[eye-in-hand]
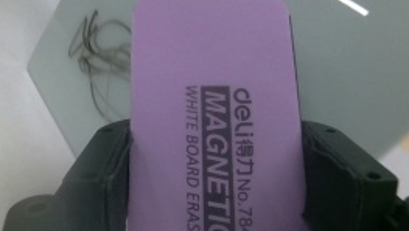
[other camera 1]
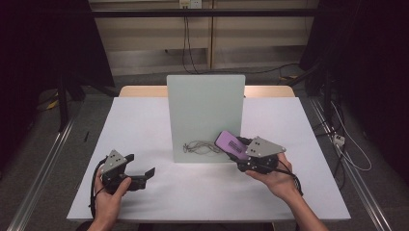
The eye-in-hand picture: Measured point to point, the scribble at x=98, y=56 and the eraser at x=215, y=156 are 15 centimeters apart.
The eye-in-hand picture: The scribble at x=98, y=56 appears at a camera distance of 21 centimeters.
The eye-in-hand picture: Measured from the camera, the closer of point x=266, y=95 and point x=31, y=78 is point x=266, y=95.
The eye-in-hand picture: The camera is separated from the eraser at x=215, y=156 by 8 centimeters.
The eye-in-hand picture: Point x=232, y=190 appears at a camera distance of 8 centimeters.
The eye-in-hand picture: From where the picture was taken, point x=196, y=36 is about 9 centimeters away.
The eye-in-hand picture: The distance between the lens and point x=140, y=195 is 8 centimeters.
